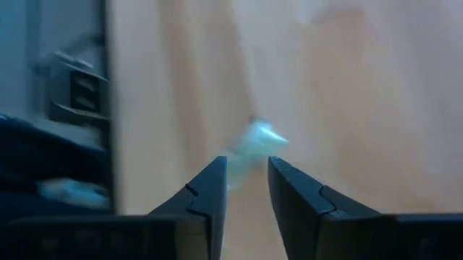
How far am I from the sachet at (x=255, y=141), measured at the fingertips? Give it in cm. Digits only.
5.5
